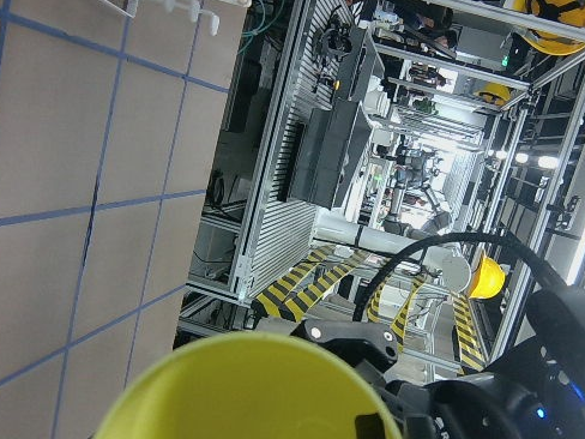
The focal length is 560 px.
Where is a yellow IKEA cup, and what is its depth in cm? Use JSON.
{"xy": [241, 418], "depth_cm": 18.8}
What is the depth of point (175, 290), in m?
1.319
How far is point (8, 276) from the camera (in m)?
0.726
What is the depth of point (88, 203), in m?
0.856
